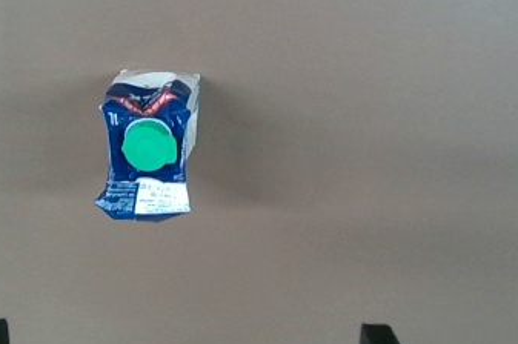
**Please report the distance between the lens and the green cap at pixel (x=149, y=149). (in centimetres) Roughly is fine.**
38 centimetres or so.

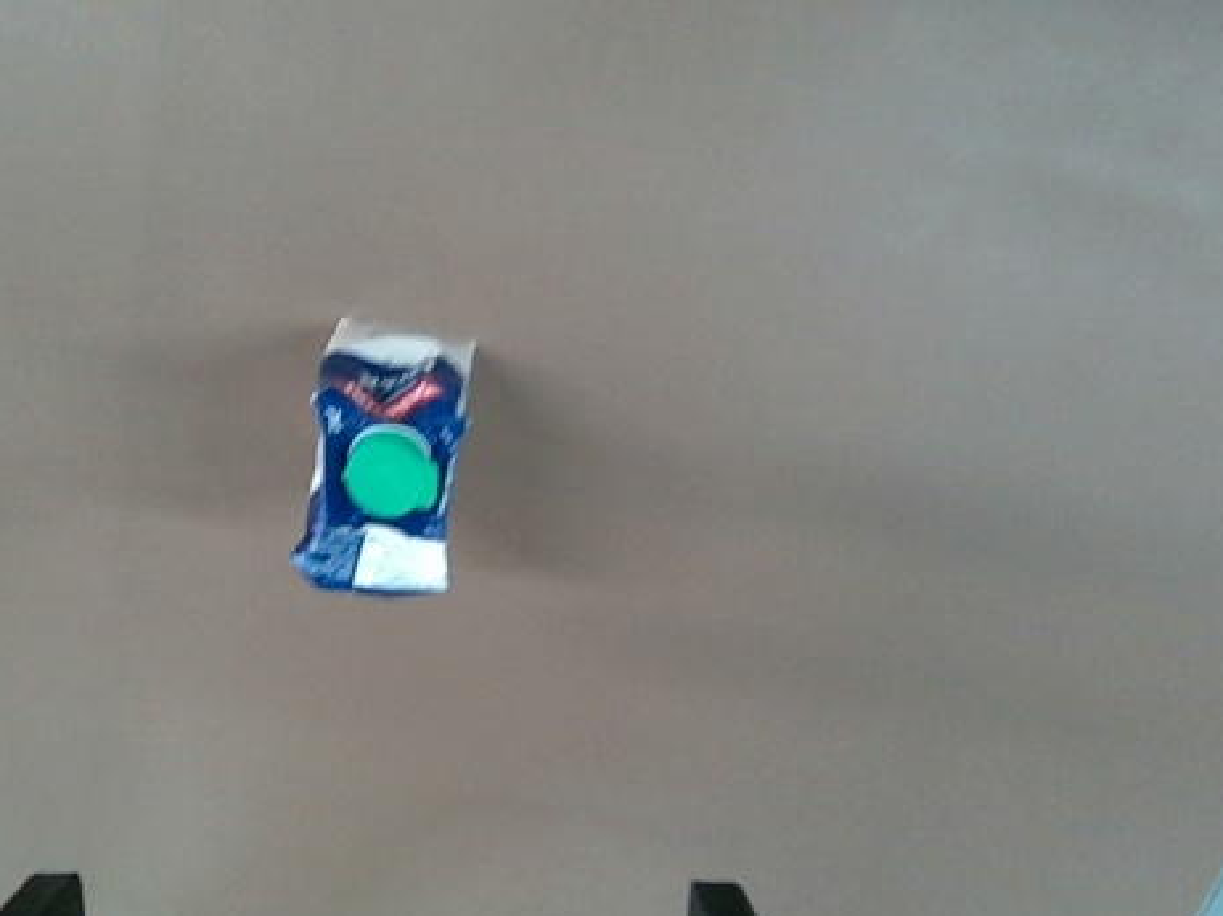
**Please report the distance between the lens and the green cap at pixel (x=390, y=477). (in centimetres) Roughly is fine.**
39 centimetres or so.

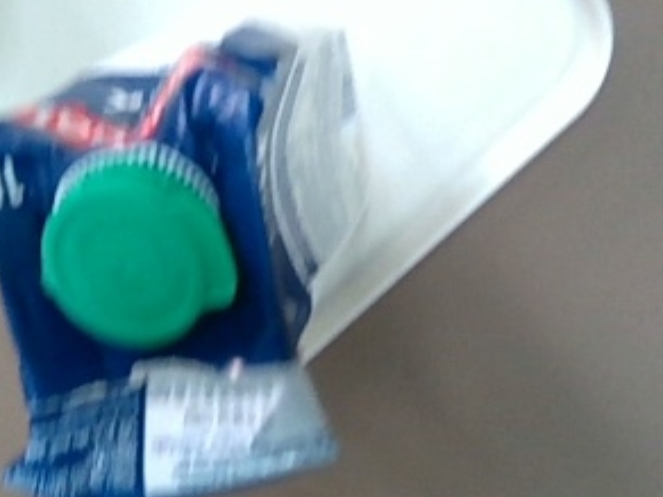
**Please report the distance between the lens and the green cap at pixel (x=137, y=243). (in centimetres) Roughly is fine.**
15 centimetres or so.

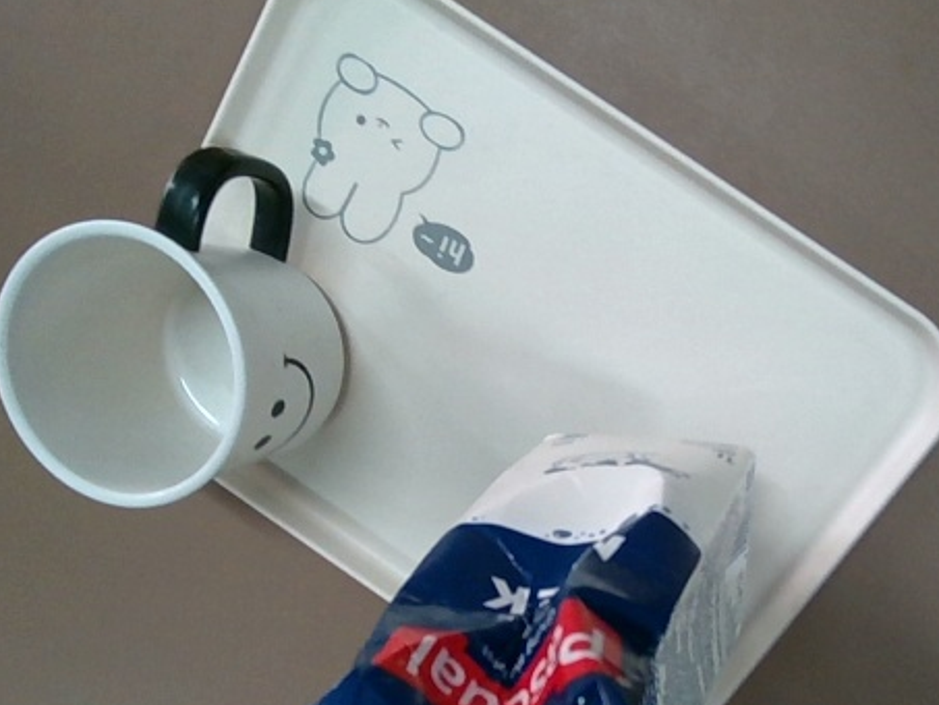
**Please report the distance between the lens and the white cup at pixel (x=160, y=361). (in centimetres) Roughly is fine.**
34 centimetres or so.

